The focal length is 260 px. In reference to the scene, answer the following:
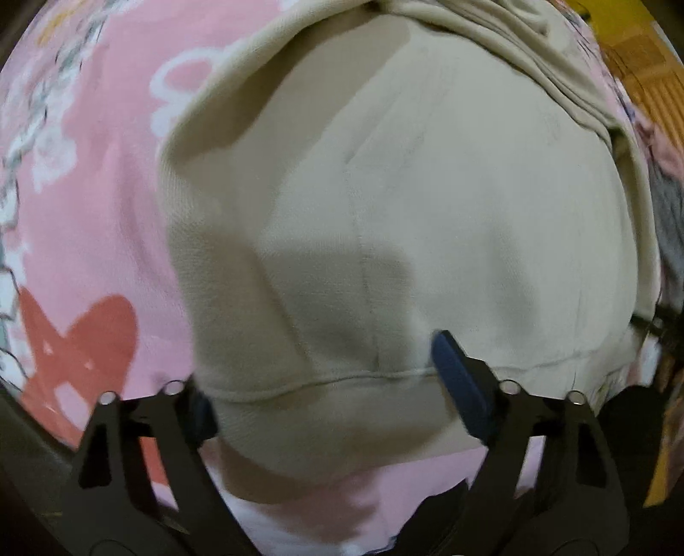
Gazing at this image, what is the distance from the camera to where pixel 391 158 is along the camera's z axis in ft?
0.422

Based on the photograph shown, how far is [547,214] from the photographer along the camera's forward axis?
0.500 feet

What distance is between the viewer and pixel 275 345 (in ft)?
0.342

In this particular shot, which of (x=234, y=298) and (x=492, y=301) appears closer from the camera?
(x=234, y=298)

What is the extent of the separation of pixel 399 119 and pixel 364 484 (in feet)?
0.672

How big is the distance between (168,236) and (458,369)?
0.124 m

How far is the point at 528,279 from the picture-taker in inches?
5.55

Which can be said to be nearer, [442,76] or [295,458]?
[295,458]

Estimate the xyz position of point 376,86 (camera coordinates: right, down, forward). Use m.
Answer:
(0.020, -0.110, 0.133)

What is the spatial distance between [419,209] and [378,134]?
0.151 feet

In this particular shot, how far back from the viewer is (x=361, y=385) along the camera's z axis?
115 millimetres

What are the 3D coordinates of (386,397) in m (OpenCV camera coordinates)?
(0.021, 0.062, 0.117)

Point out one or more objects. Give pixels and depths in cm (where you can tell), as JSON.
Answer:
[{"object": "grey cloth", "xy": [667, 223]}, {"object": "beige sweatshirt", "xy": [406, 205], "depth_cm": 12.8}, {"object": "pink patterned bedsheet", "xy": [94, 214]}]

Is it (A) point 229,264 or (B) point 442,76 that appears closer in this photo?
(A) point 229,264

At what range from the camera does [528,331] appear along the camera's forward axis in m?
0.137

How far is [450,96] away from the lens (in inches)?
5.67

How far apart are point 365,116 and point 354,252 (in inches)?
3.02

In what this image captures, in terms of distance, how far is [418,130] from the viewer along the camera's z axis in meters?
0.134
